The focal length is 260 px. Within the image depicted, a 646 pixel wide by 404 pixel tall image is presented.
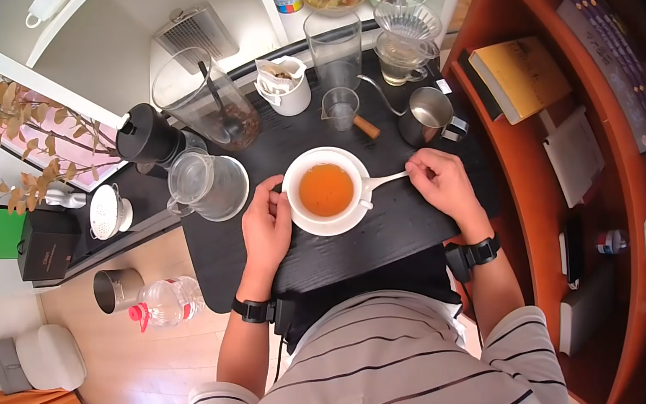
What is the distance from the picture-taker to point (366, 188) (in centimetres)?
40.9

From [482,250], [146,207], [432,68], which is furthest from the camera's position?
[146,207]

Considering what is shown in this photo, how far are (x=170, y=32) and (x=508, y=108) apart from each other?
2.213ft

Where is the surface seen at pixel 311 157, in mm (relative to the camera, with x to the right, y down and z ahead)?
(-16, -65, 374)

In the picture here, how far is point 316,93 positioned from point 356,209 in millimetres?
233

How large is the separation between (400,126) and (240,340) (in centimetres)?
44.2

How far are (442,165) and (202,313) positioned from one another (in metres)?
1.194

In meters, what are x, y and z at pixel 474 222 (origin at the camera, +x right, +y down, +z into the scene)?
(0.237, 0.031, 0.350)

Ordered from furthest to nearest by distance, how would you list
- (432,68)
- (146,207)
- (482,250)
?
1. (146,207)
2. (432,68)
3. (482,250)

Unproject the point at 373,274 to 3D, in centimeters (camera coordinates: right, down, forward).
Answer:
(11.0, 15.5, 53.4)

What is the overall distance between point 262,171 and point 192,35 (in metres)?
0.308

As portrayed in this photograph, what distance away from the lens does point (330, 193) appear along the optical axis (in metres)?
0.396

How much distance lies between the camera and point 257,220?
36.6 cm

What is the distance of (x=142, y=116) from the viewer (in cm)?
29.8

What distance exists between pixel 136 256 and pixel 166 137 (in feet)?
4.378

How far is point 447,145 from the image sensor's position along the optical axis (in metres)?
0.661

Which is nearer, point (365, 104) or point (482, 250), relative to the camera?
point (482, 250)

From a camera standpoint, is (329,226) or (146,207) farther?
(146,207)

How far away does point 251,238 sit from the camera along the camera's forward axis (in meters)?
0.375

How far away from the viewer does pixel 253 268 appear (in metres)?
0.375

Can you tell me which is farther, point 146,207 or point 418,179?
point 146,207

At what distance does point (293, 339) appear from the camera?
521mm

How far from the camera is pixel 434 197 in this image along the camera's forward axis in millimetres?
368
